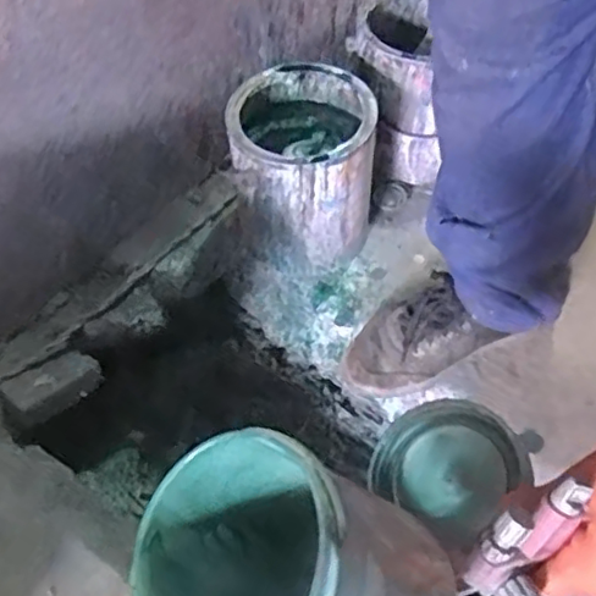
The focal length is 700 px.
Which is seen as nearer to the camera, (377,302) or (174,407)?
(377,302)

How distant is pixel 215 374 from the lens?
1076 mm

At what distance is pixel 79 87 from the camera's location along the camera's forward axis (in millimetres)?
719

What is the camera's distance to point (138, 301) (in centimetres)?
91.2

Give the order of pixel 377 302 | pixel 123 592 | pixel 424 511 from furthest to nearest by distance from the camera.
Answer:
pixel 377 302, pixel 123 592, pixel 424 511

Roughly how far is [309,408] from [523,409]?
340 millimetres

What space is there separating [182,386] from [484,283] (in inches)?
20.76

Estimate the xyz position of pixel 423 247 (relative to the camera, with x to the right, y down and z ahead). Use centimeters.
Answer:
(16.2, -6.6, 92.3)

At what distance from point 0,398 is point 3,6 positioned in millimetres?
436

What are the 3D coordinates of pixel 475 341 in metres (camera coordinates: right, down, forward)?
(0.195, 0.048, 0.783)

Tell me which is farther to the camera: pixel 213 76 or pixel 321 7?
pixel 321 7

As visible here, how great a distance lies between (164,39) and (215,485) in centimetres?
62.0

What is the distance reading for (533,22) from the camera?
50.5 centimetres

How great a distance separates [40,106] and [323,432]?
572 millimetres

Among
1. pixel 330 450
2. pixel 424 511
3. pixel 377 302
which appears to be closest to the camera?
pixel 424 511

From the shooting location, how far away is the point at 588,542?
1.174 ft

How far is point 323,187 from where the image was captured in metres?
0.766

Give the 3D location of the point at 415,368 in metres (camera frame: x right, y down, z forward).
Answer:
(0.129, 0.077, 0.776)

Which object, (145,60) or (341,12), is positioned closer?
(145,60)

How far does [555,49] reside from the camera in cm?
53.8

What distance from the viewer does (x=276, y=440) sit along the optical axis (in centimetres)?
26.4

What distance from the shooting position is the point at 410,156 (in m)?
0.947

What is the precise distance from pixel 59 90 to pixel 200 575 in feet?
1.804
